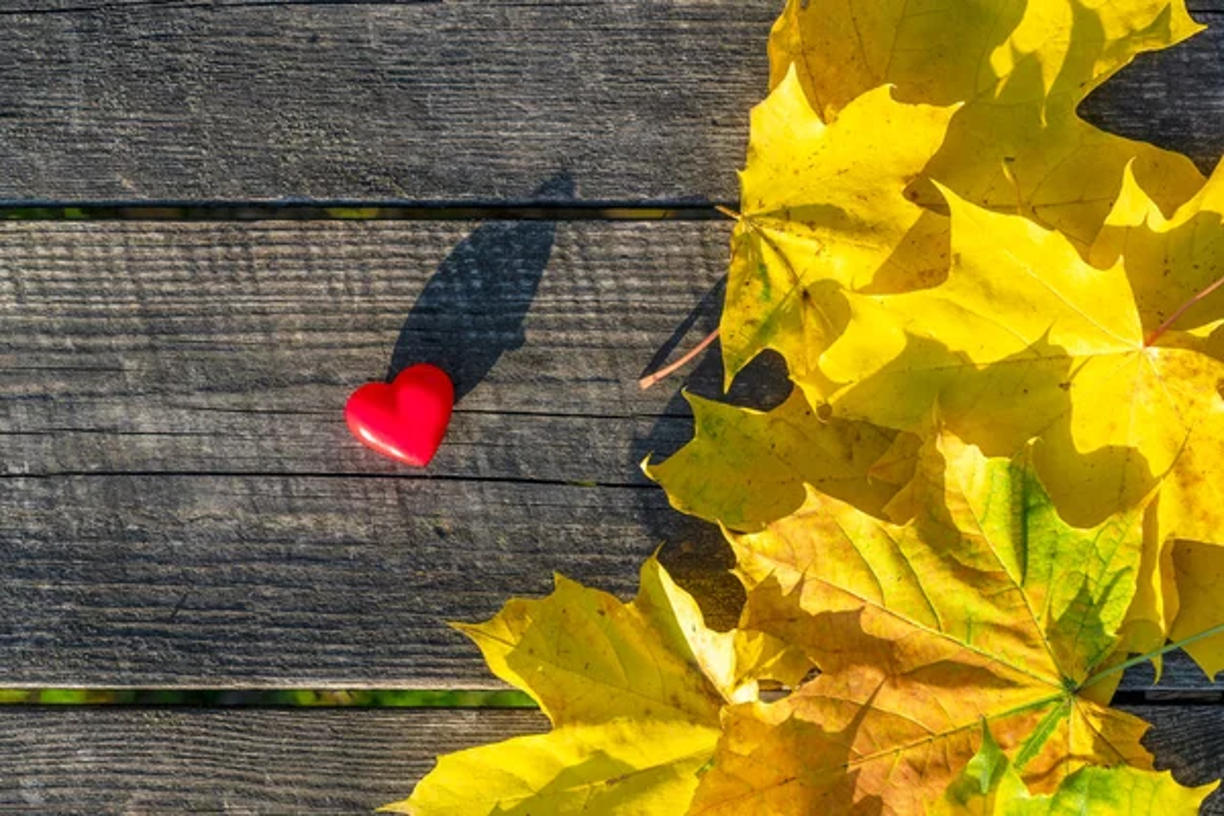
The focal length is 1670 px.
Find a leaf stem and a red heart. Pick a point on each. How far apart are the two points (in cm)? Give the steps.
Leaf stem: pixel (678, 362), depth ≈ 47.0 cm
Red heart: pixel (404, 415), depth ≈ 46.5 cm
Gap across the image ≈ 7.8 cm
Depth gap = 47.0 − 46.5 = 0.5 cm
Distance = √(gap across the image² + depth gap²) = √(7.8² + 0.5²) = 7.8 cm
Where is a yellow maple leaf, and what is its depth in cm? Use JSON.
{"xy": [827, 219], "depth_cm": 43.5}
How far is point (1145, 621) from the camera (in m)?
0.424
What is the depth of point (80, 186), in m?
0.481
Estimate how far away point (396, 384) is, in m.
0.470
